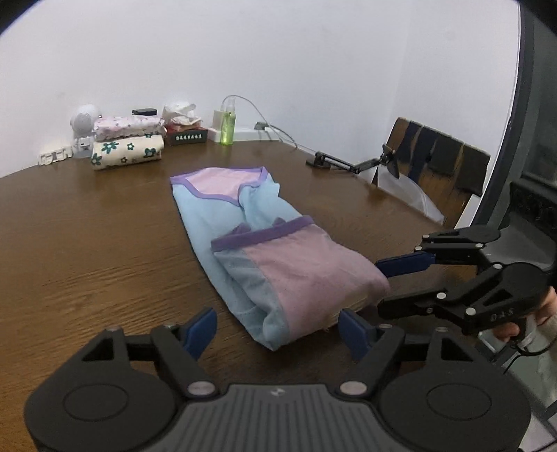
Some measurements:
<question>What's the spatial distance between the garment at (264, 250) and pixel (329, 327)? I need it in centimetres. A rough figure will do. Answer in JSON.</question>
<answer>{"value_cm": 8}</answer>
<question>Determine the distance from pixel (384, 203) to pixel (131, 59). I need it in centimetres. A rough figure will do. Answer in JSON.</question>
<answer>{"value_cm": 69}</answer>
<question>what's the gap in depth from the garment at (264, 250) to pixel (150, 212)
I need it in centimetres. A rough figure will do. Answer in JSON.</question>
<answer>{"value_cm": 8}</answer>
<question>What's nearer the camera in this picture, pixel (329, 327) or pixel (131, 59)? Answer in JSON.</question>
<answer>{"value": "pixel (329, 327)"}</answer>
<question>Estimate the real-world distance between pixel (196, 107) and pixel (150, 212). I need it in centimetres. A rough figure will do. Answer in JSON.</question>
<answer>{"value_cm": 49}</answer>
<question>Which is farther out, pixel (253, 300) or pixel (384, 203)? Answer in JSON.</question>
<answer>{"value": "pixel (384, 203)"}</answer>
<question>how far away is pixel (196, 107) from the camera in this shot
I need it in centimetres. A rough figure will do. Answer in JSON.</question>
<answer>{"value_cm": 63}</answer>
